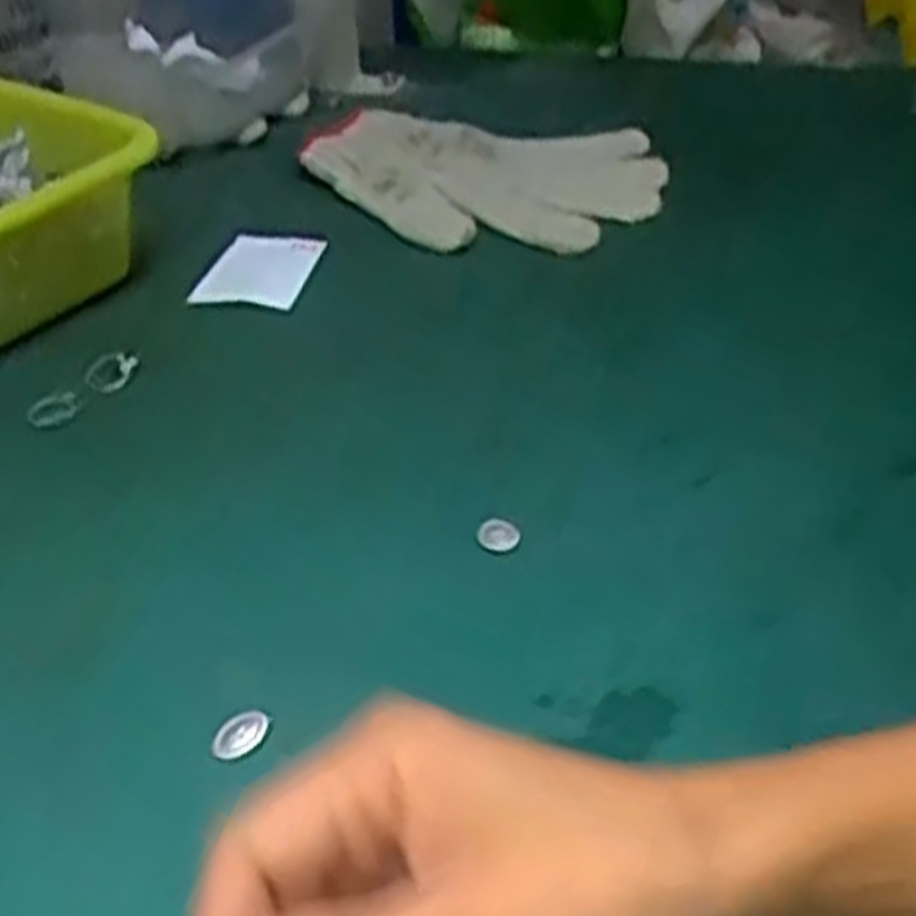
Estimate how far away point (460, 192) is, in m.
0.692
